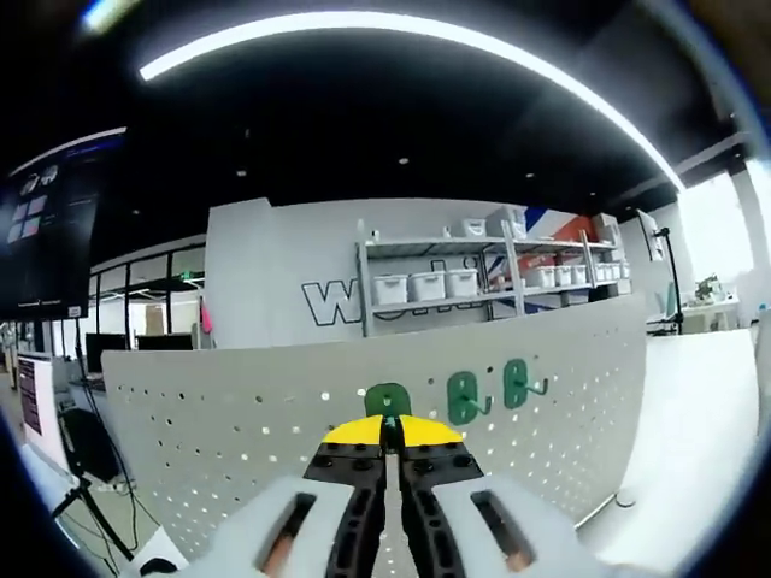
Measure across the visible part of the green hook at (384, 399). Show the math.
Actual span ≈ 2.4 cm
Opposite edges: (364, 399), (410, 399)
Span in pixels = 410 - 364 = 46 px
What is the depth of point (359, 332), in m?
2.666
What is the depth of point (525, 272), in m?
2.698
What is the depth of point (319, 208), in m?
2.758
